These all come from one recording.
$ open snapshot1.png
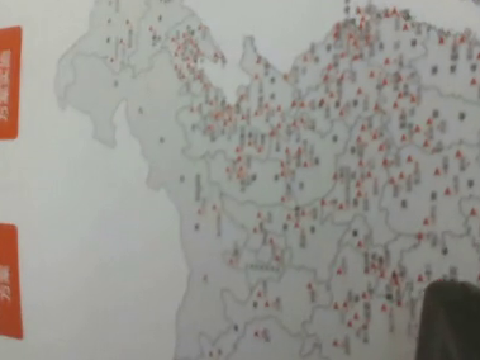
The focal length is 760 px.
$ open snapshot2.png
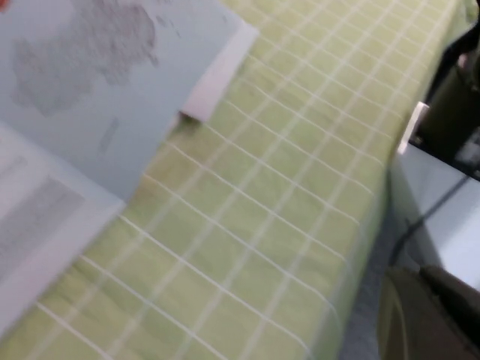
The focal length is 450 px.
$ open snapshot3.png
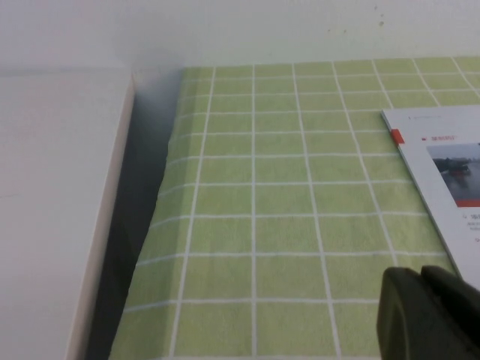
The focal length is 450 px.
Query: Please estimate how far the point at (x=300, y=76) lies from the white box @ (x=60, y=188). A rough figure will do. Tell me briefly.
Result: Somewhere around 0.31 meters.
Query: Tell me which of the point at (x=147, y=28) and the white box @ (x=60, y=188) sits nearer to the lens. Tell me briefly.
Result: the white box @ (x=60, y=188)
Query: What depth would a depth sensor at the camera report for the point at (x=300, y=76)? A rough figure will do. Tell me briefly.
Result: Depth: 0.55 meters.
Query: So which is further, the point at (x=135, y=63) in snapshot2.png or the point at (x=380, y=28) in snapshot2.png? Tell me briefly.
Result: It would be the point at (x=380, y=28) in snapshot2.png.
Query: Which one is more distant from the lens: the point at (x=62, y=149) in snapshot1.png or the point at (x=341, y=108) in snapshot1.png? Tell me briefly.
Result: The point at (x=62, y=149) in snapshot1.png is the farther one.
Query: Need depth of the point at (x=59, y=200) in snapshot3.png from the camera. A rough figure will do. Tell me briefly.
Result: 0.39 meters from the camera.
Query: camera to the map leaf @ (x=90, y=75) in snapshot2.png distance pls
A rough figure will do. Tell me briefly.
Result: About 0.42 meters.
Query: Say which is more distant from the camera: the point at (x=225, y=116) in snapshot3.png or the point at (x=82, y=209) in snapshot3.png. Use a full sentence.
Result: The point at (x=225, y=116) in snapshot3.png is the more distant one.
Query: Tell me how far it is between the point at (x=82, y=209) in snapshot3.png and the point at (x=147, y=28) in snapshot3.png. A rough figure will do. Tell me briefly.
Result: approx 0.27 meters
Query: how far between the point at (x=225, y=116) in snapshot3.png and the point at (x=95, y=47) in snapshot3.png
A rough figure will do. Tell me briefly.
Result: Roughly 0.21 meters in a straight line.
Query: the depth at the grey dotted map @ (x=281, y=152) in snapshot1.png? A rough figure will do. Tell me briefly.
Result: Roughly 0.15 meters.
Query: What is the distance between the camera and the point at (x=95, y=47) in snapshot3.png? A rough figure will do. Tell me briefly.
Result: The point at (x=95, y=47) in snapshot3.png sits about 0.56 meters away.
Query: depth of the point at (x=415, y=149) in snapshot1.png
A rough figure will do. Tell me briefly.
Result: I'd estimate 0.14 meters.
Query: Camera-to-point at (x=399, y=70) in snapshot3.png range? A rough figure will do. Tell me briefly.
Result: That's 0.55 meters.
